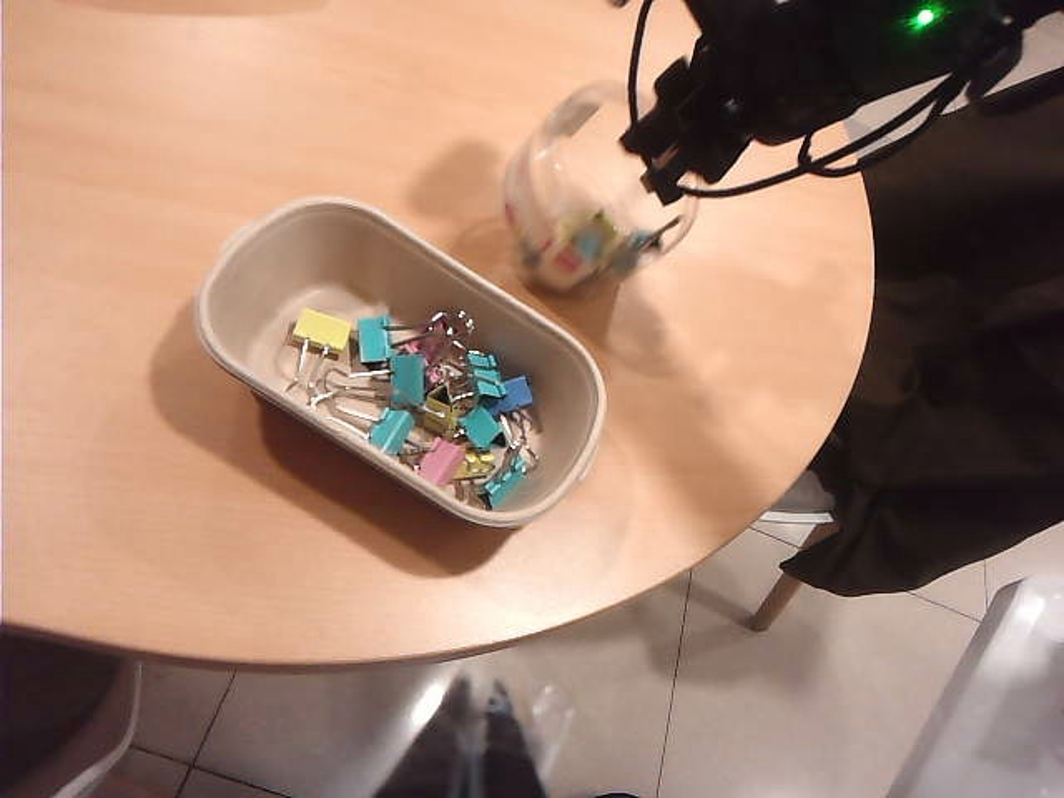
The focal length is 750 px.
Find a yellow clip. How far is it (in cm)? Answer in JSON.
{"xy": [326, 331], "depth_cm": 37.7}
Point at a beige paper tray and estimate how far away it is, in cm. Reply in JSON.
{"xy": [323, 253], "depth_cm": 38.2}
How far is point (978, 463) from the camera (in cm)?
71.2
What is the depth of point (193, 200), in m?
0.40
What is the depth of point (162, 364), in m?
0.36
